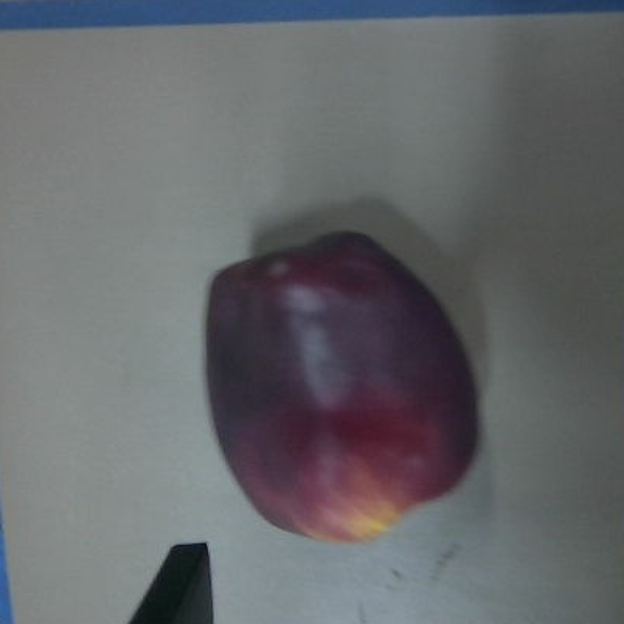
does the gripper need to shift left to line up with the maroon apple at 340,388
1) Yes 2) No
1
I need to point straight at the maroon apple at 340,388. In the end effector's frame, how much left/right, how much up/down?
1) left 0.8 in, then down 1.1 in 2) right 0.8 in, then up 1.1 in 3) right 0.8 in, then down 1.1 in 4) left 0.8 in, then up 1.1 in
4
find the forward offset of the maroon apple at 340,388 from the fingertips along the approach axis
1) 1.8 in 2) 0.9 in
1
